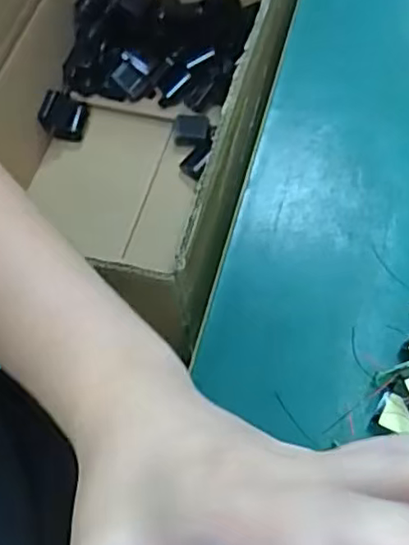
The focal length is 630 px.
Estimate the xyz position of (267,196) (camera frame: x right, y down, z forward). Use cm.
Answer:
(5.0, -5.8, 48.3)

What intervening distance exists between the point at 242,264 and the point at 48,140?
45.7 centimetres

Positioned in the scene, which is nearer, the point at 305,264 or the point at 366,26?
the point at 305,264

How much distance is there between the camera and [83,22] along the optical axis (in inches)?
33.23

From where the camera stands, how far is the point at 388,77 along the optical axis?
1.782 ft

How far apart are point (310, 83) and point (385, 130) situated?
0.263 ft

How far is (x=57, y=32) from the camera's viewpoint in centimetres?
80.2

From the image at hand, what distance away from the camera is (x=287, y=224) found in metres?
0.475

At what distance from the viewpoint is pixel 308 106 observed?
53.0cm

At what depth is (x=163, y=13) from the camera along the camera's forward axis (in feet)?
2.709

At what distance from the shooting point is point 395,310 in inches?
17.11

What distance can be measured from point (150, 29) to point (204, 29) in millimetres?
73

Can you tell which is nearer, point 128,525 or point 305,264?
point 128,525

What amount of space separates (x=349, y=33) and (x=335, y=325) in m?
0.292

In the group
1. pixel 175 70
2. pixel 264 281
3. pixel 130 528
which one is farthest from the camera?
pixel 175 70

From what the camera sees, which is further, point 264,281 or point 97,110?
point 97,110

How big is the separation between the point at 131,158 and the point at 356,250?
0.455 metres

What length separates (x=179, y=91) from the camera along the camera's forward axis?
0.835 m

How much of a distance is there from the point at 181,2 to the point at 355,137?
0.457 m

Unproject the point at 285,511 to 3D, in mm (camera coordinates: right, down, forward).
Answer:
(23, 67, 170)

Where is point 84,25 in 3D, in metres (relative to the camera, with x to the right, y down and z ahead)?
(-0.153, -0.321, 0.846)

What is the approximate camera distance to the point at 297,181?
0.487 metres

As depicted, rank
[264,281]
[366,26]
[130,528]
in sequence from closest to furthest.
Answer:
[130,528]
[264,281]
[366,26]
